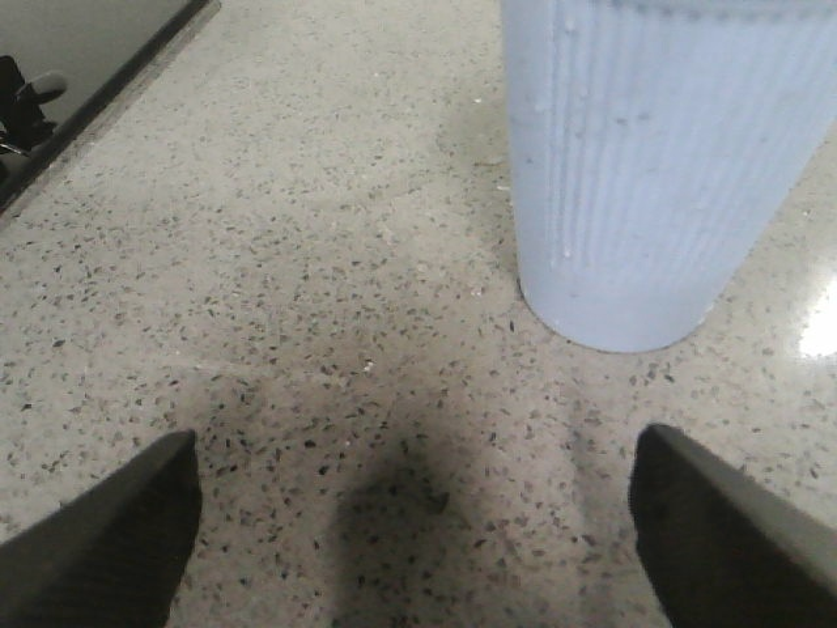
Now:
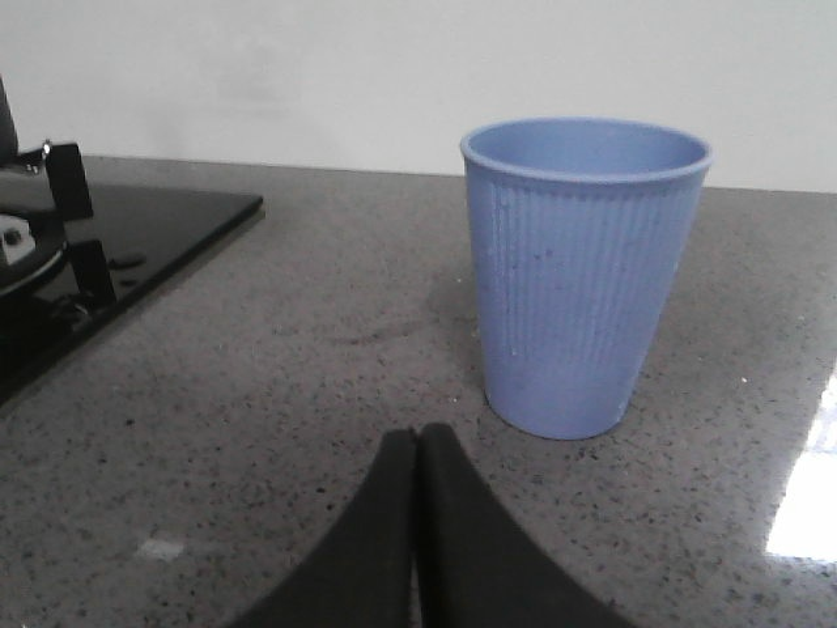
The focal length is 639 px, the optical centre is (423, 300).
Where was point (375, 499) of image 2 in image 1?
on the gripper
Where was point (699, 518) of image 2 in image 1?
[815, 473]
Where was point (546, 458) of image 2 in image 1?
[604, 382]
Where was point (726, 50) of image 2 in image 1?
out of view
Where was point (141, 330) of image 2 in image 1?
[67, 195]
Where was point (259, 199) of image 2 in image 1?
out of view
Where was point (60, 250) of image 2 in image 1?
out of view
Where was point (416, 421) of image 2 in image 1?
[430, 331]
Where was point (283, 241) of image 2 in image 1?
[245, 48]
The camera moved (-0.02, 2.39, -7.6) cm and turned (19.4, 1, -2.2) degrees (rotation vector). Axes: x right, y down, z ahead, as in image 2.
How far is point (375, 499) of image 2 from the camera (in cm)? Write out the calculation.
Match in image 1: it moves with the camera, so can't triangulate
Depth by eye ≈ 8.3 cm
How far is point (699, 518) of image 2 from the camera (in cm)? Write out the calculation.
Match in image 1: (815, 473)
Lens distortion: small
Without the rotation = (815, 473) rotated by (-19.4, -1, 2.2) degrees = (854, 755)
Shift in y = 755 - 518 = 237 px
Pixels from centre = 755 - 300 = 455 px
Depth = (focal length * move down - pixels from centre * move ahead) / shift = (639 * 2.39 - 455 * (-7.6)) / 237 = (1527.21 - (-3458)) / 237 = 4985.21 / 237 = 21.0 cm
